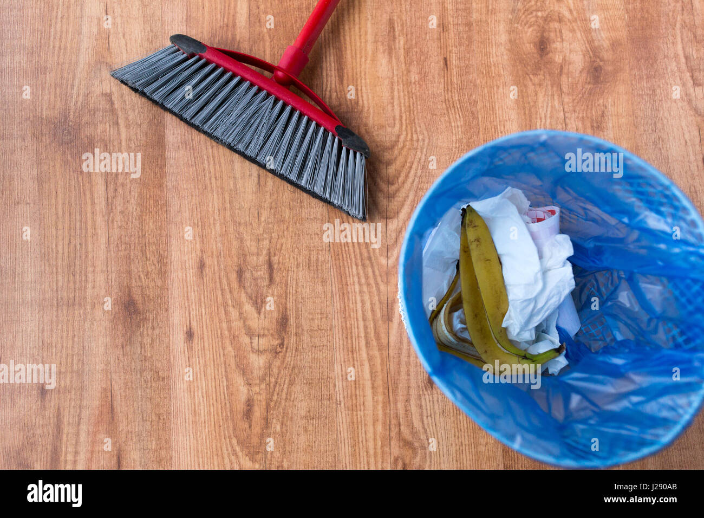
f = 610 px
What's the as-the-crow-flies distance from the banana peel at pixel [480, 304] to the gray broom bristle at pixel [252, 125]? around 29.8 centimetres
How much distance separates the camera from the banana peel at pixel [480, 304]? around 60.8 centimetres
